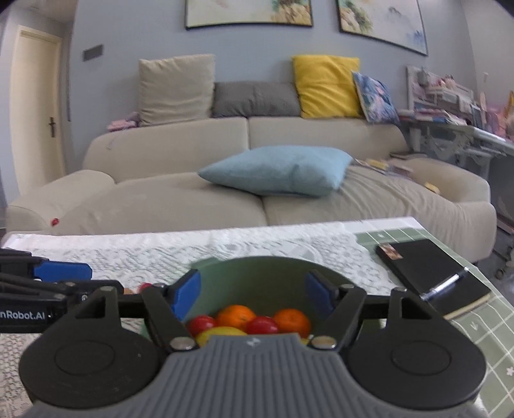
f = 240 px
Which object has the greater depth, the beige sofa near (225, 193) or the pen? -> beige sofa
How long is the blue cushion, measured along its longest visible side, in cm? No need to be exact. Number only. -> 45
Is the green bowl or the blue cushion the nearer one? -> green bowl
